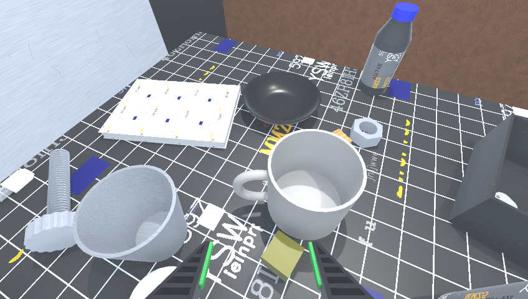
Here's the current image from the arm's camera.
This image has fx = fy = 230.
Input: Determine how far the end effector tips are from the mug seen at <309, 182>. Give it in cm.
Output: About 16.4 centimeters from the mug seen at <309, 182>.
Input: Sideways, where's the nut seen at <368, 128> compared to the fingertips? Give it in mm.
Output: Something like 159 millimeters to the right.
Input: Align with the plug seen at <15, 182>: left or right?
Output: Confirmed: left.
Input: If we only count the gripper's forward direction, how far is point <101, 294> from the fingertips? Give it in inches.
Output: Approx. 1.6 inches.
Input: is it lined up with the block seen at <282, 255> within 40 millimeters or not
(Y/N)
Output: N
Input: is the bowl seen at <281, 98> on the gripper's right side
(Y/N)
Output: Y
